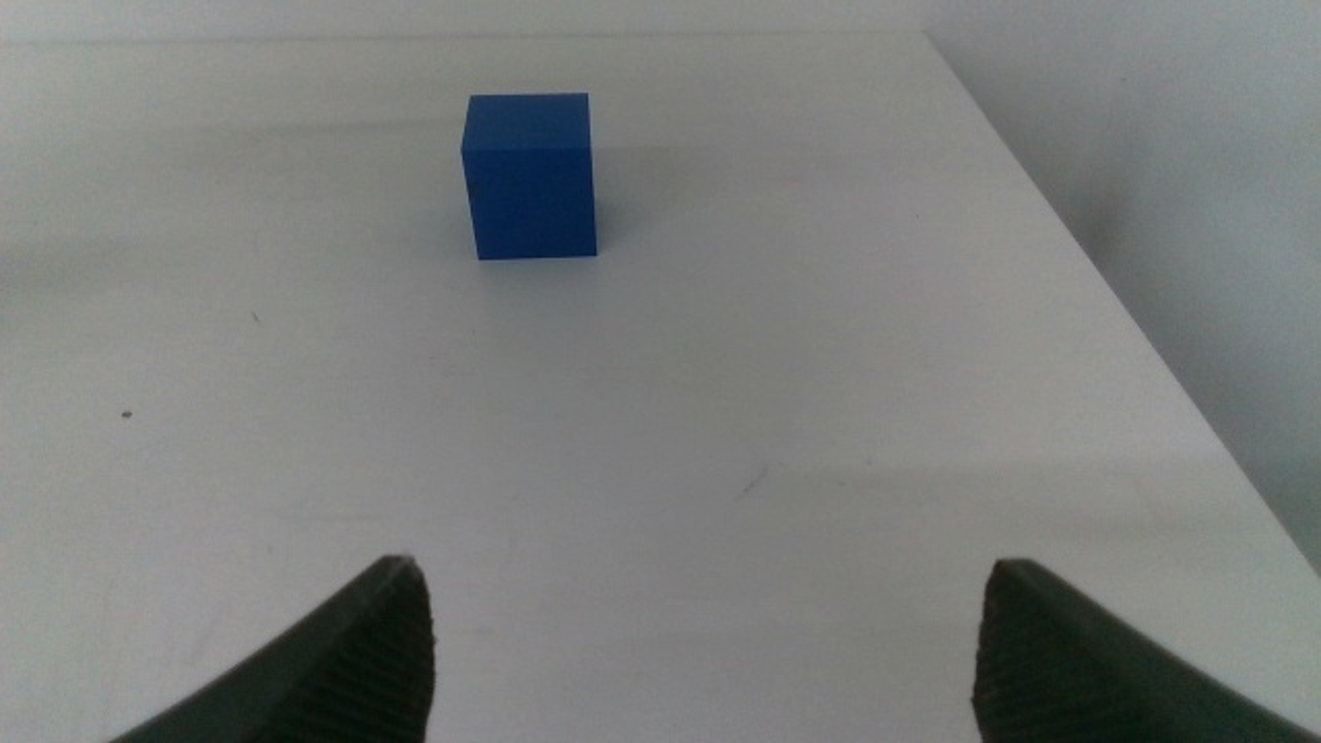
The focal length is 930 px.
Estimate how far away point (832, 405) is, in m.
0.32
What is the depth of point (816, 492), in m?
0.29
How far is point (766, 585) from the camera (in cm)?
26.2
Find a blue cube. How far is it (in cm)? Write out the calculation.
Location: (533, 176)
Endpoints: (525, 96), (530, 257)
Apparent size = sqrt((530 - 525)**2 + (257 - 96)**2) = 161 px
True size ~ 7.0 cm
Distance = focal length * true size / apparent size = 930 * 7.0 / 161 = 40.4 cm
